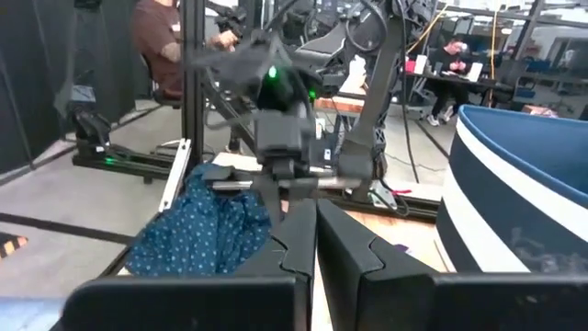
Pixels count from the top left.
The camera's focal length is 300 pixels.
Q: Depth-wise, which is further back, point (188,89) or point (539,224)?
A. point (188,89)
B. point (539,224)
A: A. point (188,89)
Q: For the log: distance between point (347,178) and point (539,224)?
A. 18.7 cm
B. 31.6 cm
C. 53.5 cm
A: A. 18.7 cm
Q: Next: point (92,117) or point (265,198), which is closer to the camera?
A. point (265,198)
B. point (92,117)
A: A. point (265,198)
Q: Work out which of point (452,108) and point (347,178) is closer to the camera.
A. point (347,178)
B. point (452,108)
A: A. point (347,178)
